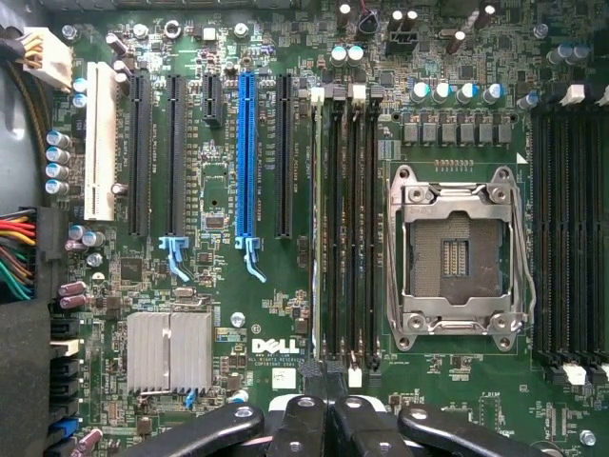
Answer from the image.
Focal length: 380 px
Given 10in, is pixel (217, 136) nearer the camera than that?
Yes.
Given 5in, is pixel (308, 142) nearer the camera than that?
No.
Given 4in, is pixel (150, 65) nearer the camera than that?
No.
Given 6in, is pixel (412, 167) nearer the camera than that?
No.
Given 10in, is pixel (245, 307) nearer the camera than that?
Yes.
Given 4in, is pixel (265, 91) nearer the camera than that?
No.
